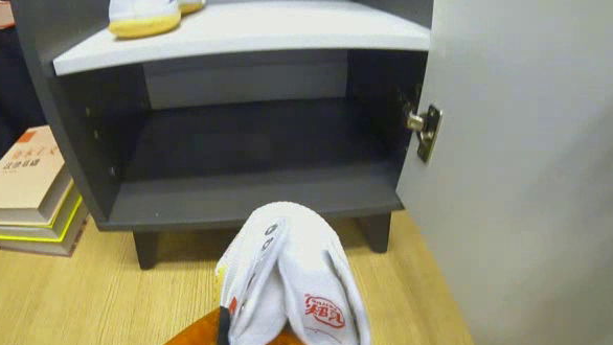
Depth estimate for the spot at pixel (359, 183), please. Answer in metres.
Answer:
0.378 metres
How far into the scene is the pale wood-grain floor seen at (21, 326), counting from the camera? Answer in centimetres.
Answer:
26.8 centimetres
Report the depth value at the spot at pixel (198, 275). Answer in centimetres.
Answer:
38.8 centimetres
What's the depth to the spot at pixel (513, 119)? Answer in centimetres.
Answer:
19.0 centimetres
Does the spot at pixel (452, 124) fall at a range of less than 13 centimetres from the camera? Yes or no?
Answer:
no
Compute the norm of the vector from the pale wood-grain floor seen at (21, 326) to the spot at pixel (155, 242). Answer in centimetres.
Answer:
23.5 centimetres
